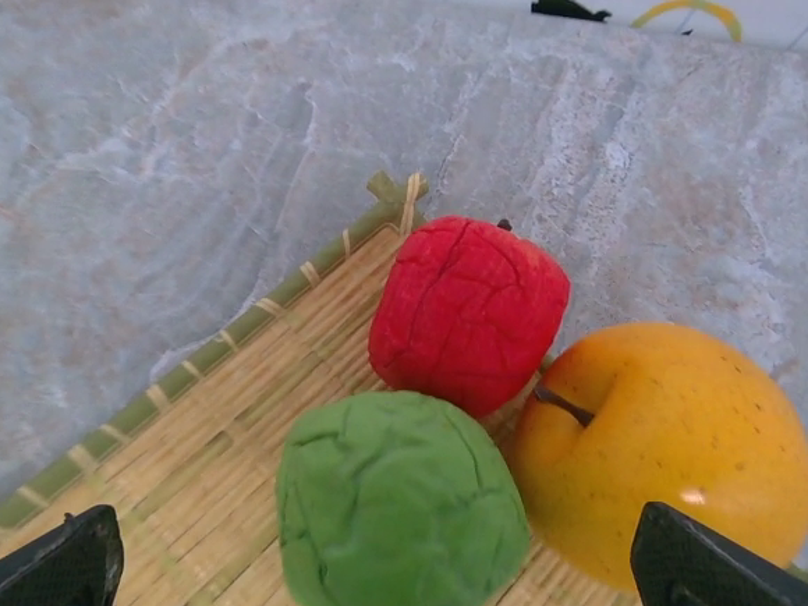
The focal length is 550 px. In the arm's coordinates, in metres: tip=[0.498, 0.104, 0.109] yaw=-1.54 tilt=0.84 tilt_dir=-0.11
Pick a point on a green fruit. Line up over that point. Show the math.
Green fruit: pixel (397, 509)
Spot straight below the gripper: (357, 537)
Gap right in the image ≈ 0.009 m
Gap up in the image ≈ 0.006 m
Image right, in the arm's axes = (cos(yaw), sin(yaw)) = (cos(-1.54), sin(-1.54)) = (0.031, -1.000)
Image up, in the arm's axes = (-sin(yaw), cos(yaw)) = (1.000, 0.031)
Move = gap right * image right + gap up * image up = 0.009 * (0.031, -1.000) + 0.006 * (1.000, 0.031) = (0.006, -0.009) m
Target = tip + move = (0.498, 0.104) + (0.006, -0.009) = (0.504, 0.095) m
Distance to move = sqrt(0.006^2 + (-0.009)^2) = 0.011 m
Already lined up (within 0.02 m)? 0.011 < 0.02, so yes
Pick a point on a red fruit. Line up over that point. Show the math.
Red fruit: pixel (468, 314)
Spot straight below the gripper: (357, 537)
Gap right in the image ≈ 0.032 m
Gap up in the image ≈ 0.059 m
Image right, in the arm's axes = (cos(yaw), sin(yaw)) = (cos(-1.54), sin(-1.54)) = (0.031, -1.000)
Image up, in the arm's axes = (-sin(yaw), cos(yaw)) = (1.000, 0.031)
Move = gap right * image right + gap up * image up = 0.032 * (0.031, -1.000) + 0.059 * (1.000, 0.031) = (0.060, -0.030) m
Target = tip + move = (0.498, 0.104) + (0.060, -0.030) = (0.558, 0.074) m
Distance to move = sqrt(0.060^2 + (-0.030)^2) = 0.067 m
Already lined up (within 0.02 m)? 0.067 >= 0.02, so no
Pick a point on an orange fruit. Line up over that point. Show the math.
Orange fruit: pixel (663, 446)
Spot straight below the gripper: (357, 537)
Gap right in the image ≈ 0.074 m
Gap up in the image ≈ 0.021 m
Image right, in the arm's axes = (cos(yaw), sin(yaw)) = (cos(-1.54), sin(-1.54)) = (0.031, -1.000)
Image up, in the arm's axes = (-sin(yaw), cos(yaw)) = (1.000, 0.031)
Move = gap right * image right + gap up * image up = 0.074 * (0.031, -1.000) + 0.021 * (1.000, 0.031) = (0.023, -0.073) m
Target = tip + move = (0.498, 0.104) + (0.023, -0.073) = (0.521, 0.031) m
Distance to move = sqrt(0.023^2 + (-0.073)^2) = 0.077 m
Already lined up (within 0.02 m)? 0.077 >= 0.02, so no
